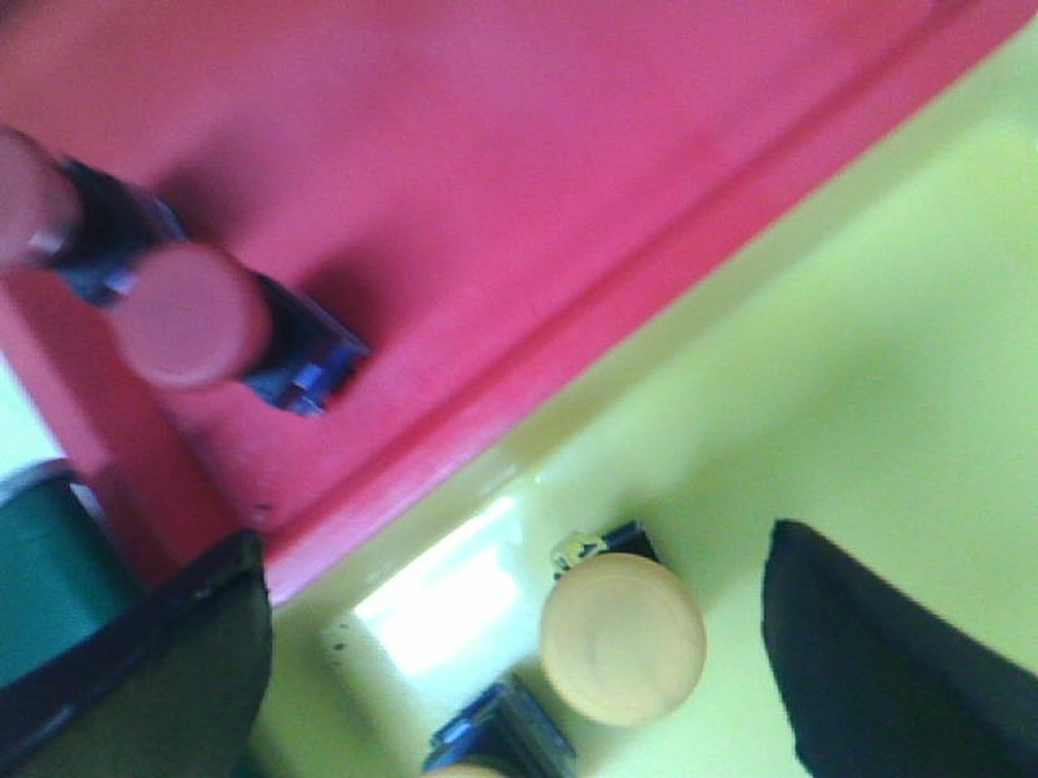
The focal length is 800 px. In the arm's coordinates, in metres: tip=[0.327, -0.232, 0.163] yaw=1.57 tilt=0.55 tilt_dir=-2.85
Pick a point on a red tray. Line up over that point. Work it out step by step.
Red tray: pixel (487, 179)
Where the gripper would land: (586, 555)
Offset right in the image ≈ -0.037 m
Offset up in the image ≈ 0.123 m
Image right, in the arm's axes = (cos(yaw), sin(yaw)) = (cos(1.57), sin(1.57)) = (0.001, 1.000)
Image up, in the arm's axes = (-sin(yaw), cos(yaw)) = (-1.000, 0.001)
Move = offset right × image right + offset up × image up = -0.037 × (0.001, 1.000) + 0.123 × (-1.000, 0.001) = (-0.123, -0.037) m
Target = tip + move = (0.327, -0.232) + (-0.123, -0.037) = (0.204, -0.269) m
Length of the move = √((-0.123)² + (-0.037)²) = 0.128 m
Lined up to begin with (within 0.02 m)? 0.128 ≥ 0.02, so no
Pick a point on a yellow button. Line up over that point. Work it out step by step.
Yellow button: pixel (623, 636)
Where the gripper would land: (586, 555)
Offset right in the image ≈ 0.008 m
Offset up in the image ≈ -0.017 m
Image right, in the arm's axes = (cos(yaw), sin(yaw)) = (cos(1.57), sin(1.57)) = (0.001, 1.000)
Image up, in the arm's axes = (-sin(yaw), cos(yaw)) = (-1.000, 0.001)
Move = offset right × image right + offset up × image up = 0.008 × (0.001, 1.000) + (-0.017) × (-1.000, 0.001) = (0.017, 0.008) m
Target = tip + move = (0.327, -0.232) + (0.017, 0.008) = (0.344, -0.224) m
Length of the move = √(0.017² + 0.008²) = 0.019 m
Lined up to begin with (within 0.02 m)? 0.019 < 0.02, so yes
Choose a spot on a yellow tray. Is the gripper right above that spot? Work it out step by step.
Yellow tray: pixel (876, 339)
Where the gripper would land: (586, 555)
Offset right in the image ≈ 0.085 m
Offset up in the image ≈ 0.061 m
Image right, in the arm's axes = (cos(yaw), sin(yaw)) = (cos(1.57), sin(1.57)) = (0.001, 1.000)
Image up, in the arm's axes = (-sin(yaw), cos(yaw)) = (-1.000, 0.001)
Move = offset right × image right + offset up × image up = 0.085 × (0.001, 1.000) + 0.061 × (-1.000, 0.001) = (-0.061, 0.085) m
Target = tip + move = (0.327, -0.232) + (-0.061, 0.085) = (0.266, -0.147) m
Length of the move = √((-0.061)² + 0.085²) = 0.105 m
Lined up (within 0.02 m)? 0.105 ≥ 0.02, so no
